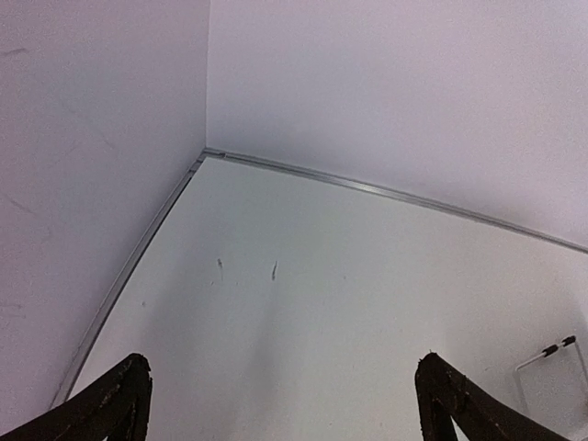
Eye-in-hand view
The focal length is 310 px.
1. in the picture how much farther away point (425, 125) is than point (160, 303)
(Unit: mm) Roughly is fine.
143 millimetres.
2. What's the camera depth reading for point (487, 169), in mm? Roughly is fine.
469 millimetres.
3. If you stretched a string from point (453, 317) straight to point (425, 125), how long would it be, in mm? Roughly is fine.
290 millimetres.
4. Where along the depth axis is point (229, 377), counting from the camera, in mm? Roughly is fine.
259 millimetres.
